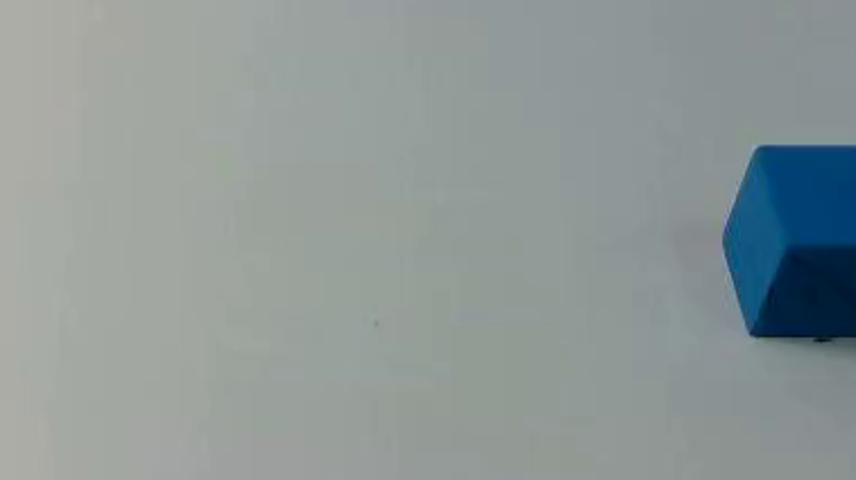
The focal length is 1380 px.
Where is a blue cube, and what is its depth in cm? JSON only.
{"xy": [827, 238], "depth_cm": 48.3}
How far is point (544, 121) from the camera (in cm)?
59.6
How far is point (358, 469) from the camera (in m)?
0.48
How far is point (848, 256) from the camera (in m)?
0.48
